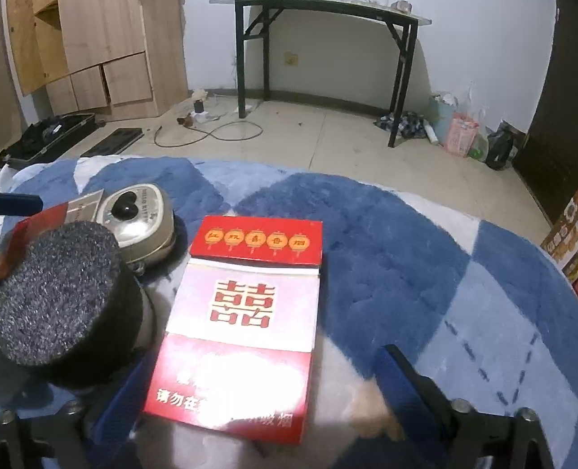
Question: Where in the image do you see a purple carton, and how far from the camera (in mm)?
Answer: can't see any purple carton

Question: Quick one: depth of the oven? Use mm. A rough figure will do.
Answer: can't see any oven

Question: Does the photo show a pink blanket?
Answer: no

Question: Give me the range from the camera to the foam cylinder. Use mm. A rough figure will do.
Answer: 73

